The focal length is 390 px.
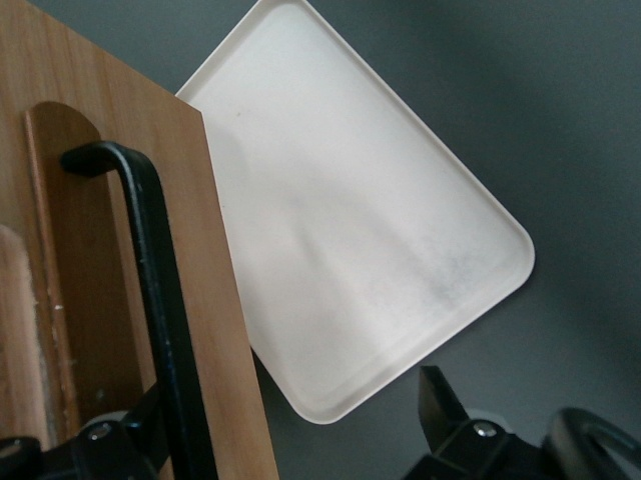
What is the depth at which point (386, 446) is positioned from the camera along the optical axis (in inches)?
14.22

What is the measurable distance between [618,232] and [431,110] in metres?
0.186

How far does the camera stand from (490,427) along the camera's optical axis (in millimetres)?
95

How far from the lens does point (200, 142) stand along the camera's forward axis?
241 millimetres

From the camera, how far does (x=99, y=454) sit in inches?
3.54

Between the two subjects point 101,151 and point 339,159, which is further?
point 339,159

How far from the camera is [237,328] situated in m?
0.222

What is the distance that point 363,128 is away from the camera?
376mm

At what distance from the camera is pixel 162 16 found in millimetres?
455

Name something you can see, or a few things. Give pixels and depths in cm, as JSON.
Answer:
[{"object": "tray", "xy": [351, 230], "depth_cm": 37.6}, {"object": "handle", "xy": [161, 291], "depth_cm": 12.1}]

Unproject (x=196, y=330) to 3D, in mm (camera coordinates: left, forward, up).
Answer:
(62, 187, -44)

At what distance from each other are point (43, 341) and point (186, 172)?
12.0 cm

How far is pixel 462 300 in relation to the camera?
1.125 feet

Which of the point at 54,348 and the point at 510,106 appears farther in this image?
the point at 510,106

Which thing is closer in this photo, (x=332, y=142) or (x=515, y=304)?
(x=515, y=304)

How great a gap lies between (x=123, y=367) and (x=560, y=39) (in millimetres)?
396

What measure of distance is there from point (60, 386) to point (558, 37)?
412 millimetres

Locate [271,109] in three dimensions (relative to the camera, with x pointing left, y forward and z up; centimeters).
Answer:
(5.6, 40.6, 13.9)
